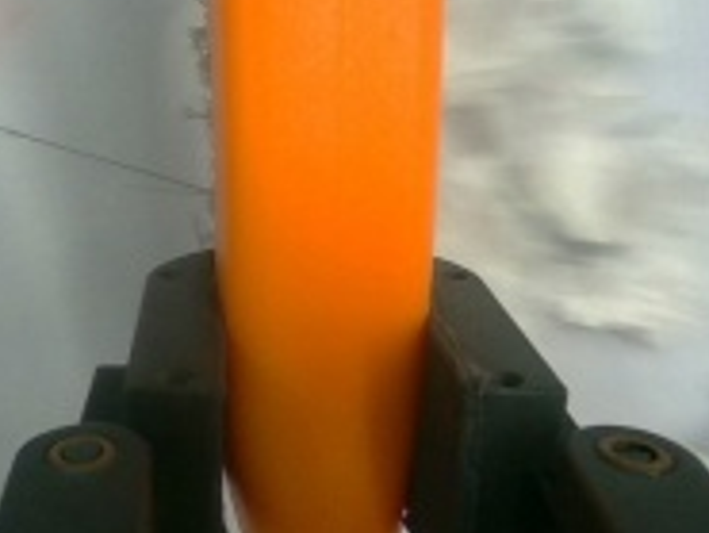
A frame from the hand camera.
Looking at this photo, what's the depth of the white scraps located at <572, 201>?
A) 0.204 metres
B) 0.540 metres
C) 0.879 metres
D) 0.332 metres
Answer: A)
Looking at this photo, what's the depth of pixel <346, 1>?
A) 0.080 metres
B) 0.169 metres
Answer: A)
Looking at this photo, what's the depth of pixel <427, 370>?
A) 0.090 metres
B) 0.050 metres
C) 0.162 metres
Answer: A)
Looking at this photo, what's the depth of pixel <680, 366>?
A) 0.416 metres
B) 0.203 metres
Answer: B)
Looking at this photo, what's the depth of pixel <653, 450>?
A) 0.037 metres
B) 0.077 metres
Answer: B)
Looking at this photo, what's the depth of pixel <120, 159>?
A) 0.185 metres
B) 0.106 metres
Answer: A)
